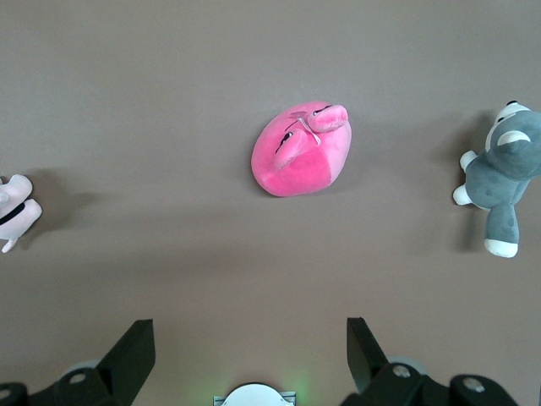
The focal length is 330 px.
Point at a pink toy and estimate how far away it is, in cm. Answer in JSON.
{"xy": [301, 148], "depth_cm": 49.9}
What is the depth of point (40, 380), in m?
0.693
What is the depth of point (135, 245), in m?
0.661
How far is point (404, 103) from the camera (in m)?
0.646
